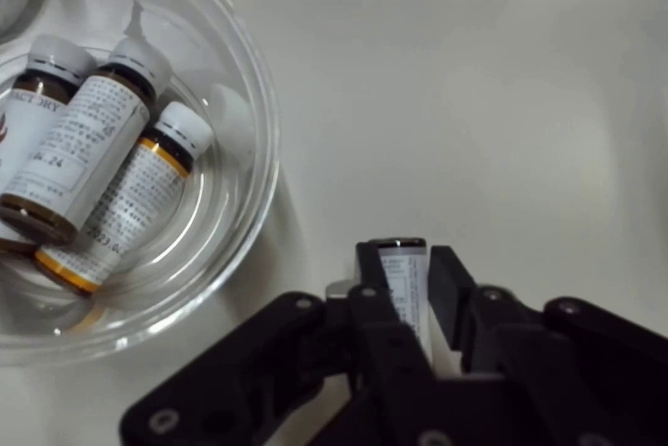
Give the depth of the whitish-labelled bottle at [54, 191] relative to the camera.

5.4 inches

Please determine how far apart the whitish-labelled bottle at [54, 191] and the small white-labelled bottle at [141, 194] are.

1.2 inches

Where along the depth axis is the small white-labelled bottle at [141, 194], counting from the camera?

6.4 inches

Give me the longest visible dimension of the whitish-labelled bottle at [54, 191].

3.2 inches

